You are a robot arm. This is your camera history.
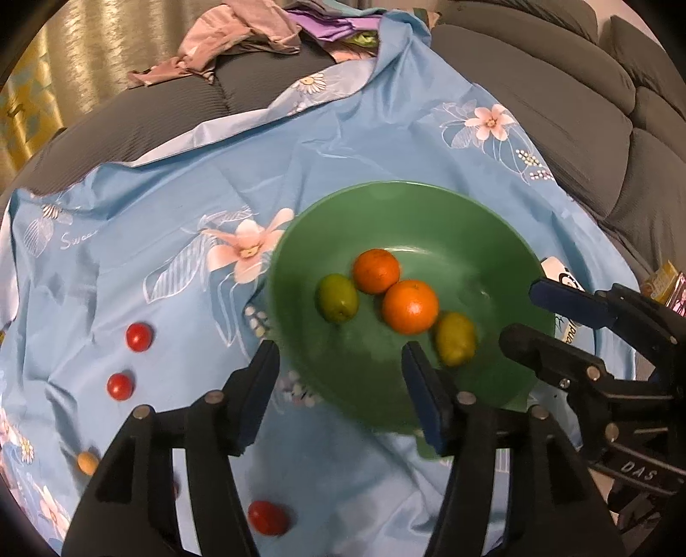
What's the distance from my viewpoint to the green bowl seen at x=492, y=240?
I'd estimate 20.8 cm.
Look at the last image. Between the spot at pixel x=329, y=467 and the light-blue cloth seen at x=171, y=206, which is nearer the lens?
The spot at pixel x=329, y=467 is closest.
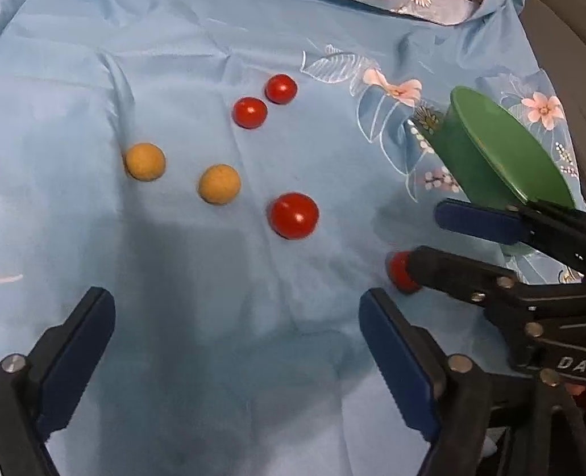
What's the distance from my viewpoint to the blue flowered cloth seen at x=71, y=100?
18.8 cm, roughly.
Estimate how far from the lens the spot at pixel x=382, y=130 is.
34.1 cm from the camera.
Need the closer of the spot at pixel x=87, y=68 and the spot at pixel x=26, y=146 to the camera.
It's the spot at pixel x=26, y=146.
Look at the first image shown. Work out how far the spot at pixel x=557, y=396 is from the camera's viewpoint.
The spot at pixel x=557, y=396 sits about 16.2 cm away.
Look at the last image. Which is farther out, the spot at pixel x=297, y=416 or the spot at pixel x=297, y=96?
The spot at pixel x=297, y=96 is further.
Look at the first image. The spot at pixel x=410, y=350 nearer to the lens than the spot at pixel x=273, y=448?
Yes.
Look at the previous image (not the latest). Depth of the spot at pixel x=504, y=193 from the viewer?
Estimated at 37.0 cm.
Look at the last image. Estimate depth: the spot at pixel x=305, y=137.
30.2 cm, roughly.
